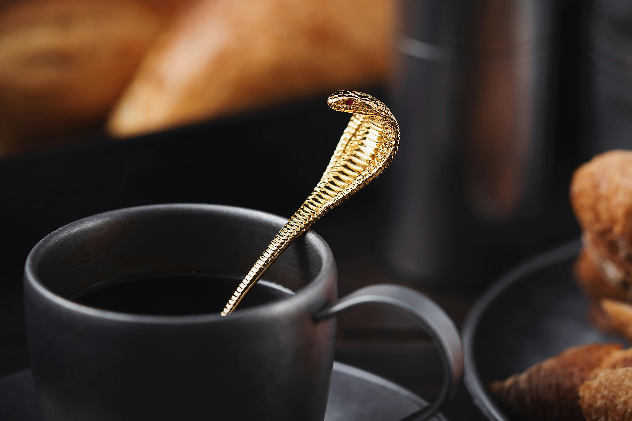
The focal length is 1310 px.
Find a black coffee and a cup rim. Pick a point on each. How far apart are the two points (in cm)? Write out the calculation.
Black coffee: at (175, 294), depth ≈ 35.7 cm
Cup rim: at (184, 318), depth ≈ 31.5 cm
Gap in the image plane ≈ 0.8 cm
Depth gap = 35.7 - 31.5 = 4.2 cm
Total distance = √(gap in the image plane² + depth gap²) = √(0.8² + 4.2²) = 4.3 cm
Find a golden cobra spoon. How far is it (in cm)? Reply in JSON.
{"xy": [338, 175], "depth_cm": 34.3}
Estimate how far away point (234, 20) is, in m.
0.640
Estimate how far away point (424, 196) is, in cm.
59.9
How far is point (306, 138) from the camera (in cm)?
59.7
